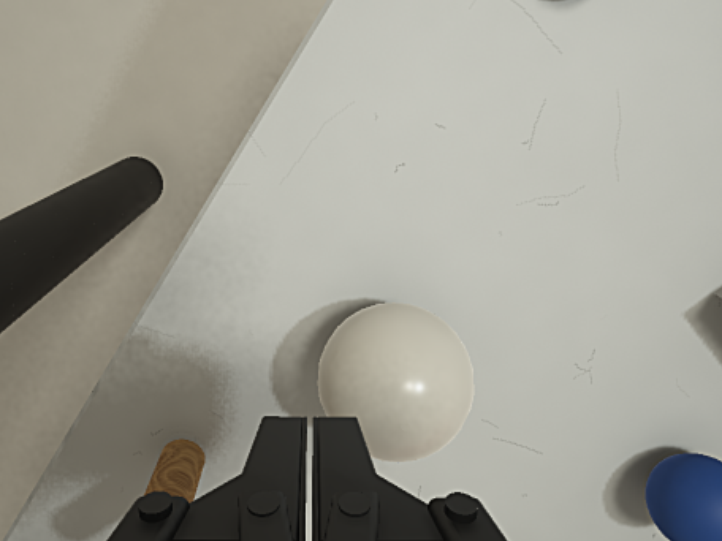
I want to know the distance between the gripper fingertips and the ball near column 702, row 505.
The ball near column 702, row 505 is 19.9 cm away.

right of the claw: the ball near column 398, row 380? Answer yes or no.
yes

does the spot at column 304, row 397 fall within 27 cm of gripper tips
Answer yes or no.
yes

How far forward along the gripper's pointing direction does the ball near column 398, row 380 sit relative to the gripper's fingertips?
Approximately 7.0 cm.

